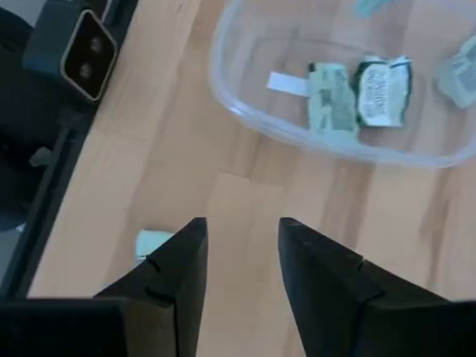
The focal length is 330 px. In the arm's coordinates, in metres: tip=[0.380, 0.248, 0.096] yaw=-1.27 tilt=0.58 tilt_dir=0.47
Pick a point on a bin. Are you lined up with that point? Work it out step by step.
Bin: at (439, 126)
Going straight down, the gripper lands at: (244, 238)
Offset right in the picture ≈ 0.122 m
Offset up in the picture ≈ 0.068 m
Picture right, in the arm's axes = (cos(yaw), sin(yaw)) = (cos(-1.27), sin(-1.27)) = (0.296, -0.955)
Picture up, in the arm's axes = (-sin(yaw), cos(yaw)) = (0.955, 0.296)
Move = offset right · picture right + offset up · picture up = 0.122 · (0.296, -0.955) + 0.068 · (0.955, 0.296) = (0.101, -0.096) m
New position = tip + move = (0.380, 0.248) + (0.101, -0.096) = (0.481, 0.152) m
Length of the move = √(0.101² + (-0.096)²) = 0.139 m
Lined up (within 0.02 m)? 0.139 ≥ 0.02, so no
